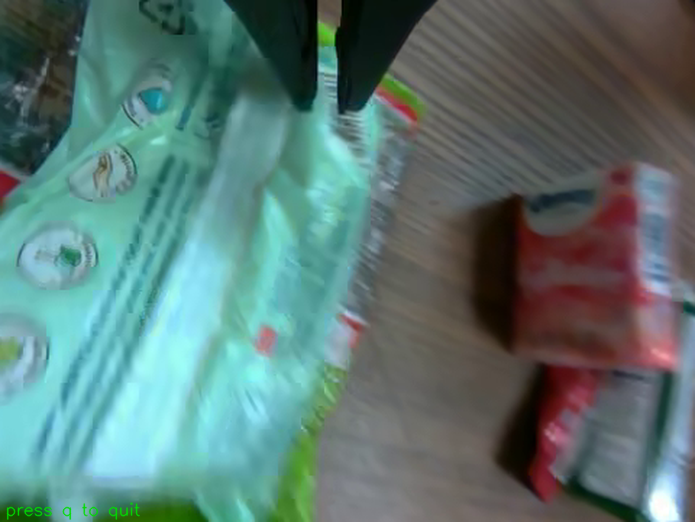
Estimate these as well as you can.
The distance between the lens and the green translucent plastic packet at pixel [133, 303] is 8.4 cm.
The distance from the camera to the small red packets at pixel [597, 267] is 17.5 cm.
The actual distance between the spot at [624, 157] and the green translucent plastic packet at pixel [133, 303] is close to 27.6 cm.
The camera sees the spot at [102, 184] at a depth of 8.6 cm.
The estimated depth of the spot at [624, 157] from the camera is 26.8 cm.
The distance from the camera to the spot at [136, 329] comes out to 8.3 cm.
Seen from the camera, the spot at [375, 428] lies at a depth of 16.3 cm.
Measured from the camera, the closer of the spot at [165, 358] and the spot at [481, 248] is the spot at [165, 358].
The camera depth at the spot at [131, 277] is 8.4 cm.
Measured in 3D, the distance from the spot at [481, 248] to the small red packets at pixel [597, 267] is 4.4 cm.
